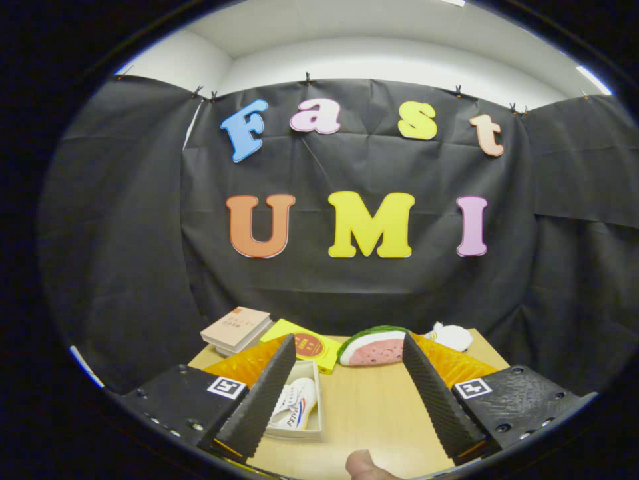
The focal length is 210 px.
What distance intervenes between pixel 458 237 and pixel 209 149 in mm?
1300

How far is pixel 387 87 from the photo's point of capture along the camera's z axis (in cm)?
72.8

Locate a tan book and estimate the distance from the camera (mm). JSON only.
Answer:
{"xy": [235, 328], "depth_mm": 660}

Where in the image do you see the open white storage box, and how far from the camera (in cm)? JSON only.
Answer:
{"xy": [316, 399], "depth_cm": 35.6}

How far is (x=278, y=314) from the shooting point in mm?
919

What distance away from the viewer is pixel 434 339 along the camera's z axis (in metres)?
0.58

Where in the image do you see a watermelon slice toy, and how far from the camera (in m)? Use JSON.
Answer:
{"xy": [371, 347], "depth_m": 0.568}

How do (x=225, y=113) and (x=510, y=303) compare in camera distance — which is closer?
(x=510, y=303)

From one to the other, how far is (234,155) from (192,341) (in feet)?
3.51

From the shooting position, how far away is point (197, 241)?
3.054 ft

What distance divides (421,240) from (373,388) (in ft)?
2.16

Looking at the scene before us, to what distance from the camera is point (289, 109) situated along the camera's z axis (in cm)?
83.4

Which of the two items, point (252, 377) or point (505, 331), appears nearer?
point (252, 377)

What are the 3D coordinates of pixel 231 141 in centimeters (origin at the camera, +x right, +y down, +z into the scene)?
(-46.5, -55.9, 89.9)

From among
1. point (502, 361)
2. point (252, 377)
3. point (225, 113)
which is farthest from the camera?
point (225, 113)

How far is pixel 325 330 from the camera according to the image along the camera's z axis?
35.18 inches

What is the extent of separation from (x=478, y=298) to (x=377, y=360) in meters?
0.60

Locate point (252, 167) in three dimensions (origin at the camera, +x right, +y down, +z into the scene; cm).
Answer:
(-31.9, -37.9, 90.2)

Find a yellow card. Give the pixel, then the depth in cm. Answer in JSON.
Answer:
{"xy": [305, 345], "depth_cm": 63.1}

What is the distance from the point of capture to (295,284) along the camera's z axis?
90.1 centimetres

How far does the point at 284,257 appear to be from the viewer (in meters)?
0.90
